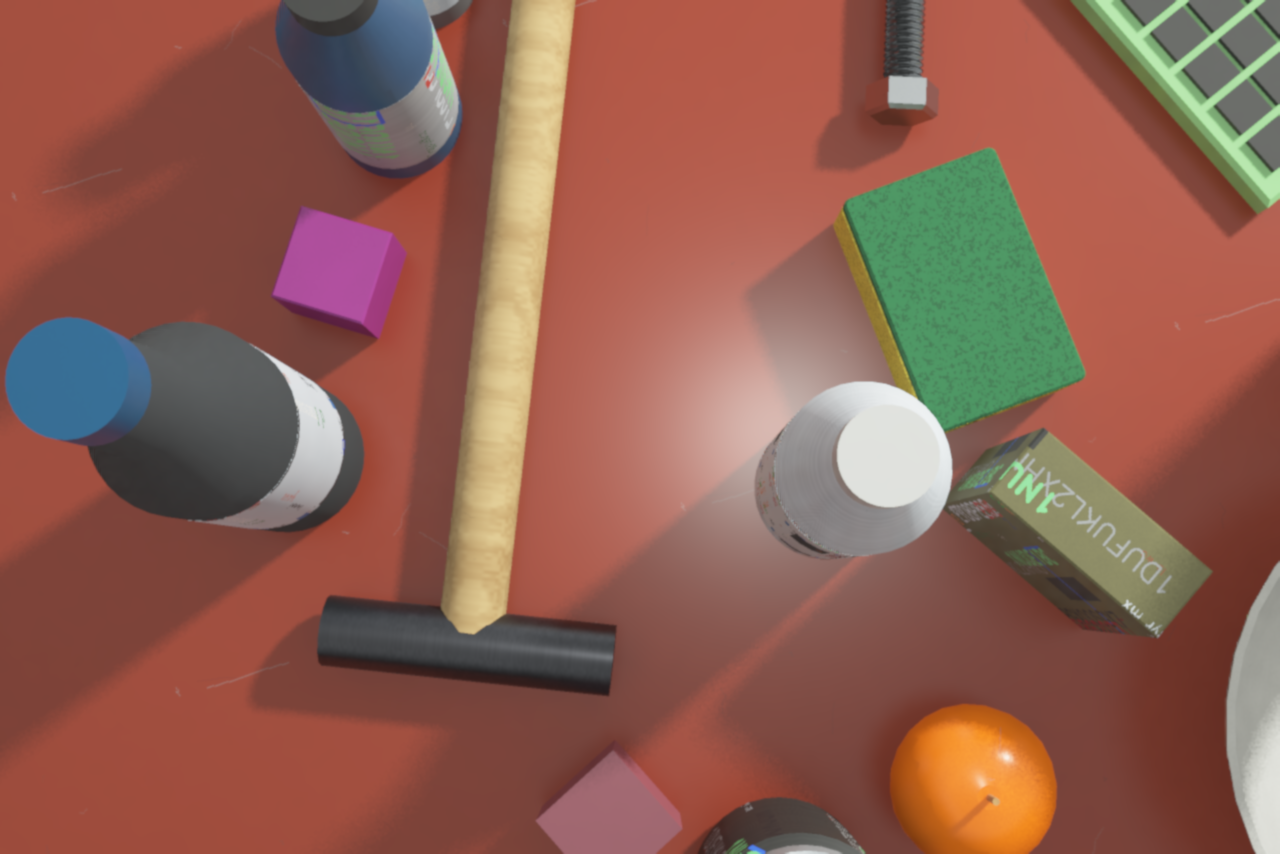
### Please estimate how far the cube at 610,809 lies from the bottle at 854,473. Measure in centimetres.
about 17.9 cm

### Give me the depth of the bottle at 854,473. Measure in centimetres.
about 44.2 cm

### pixel 817,529 vs the hammer at 493,425, which is further away
the hammer at 493,425

### How far away from the viewer does the cube at 610,809 sit? Measure in centimetres.
about 54.8 cm

### Pixel 354,303 — depth? Measure in centimetres.
about 56.8 cm

### Calculate the distance from the hammer at 493,425 to pixel 539,79. Measure in centimetres.
about 13.6 cm

### Depth reading at pixel 274,836? Measure in centimetres.
about 58.4 cm

### 100 cm — is pixel 606,655 closer than that to the camera?
yes

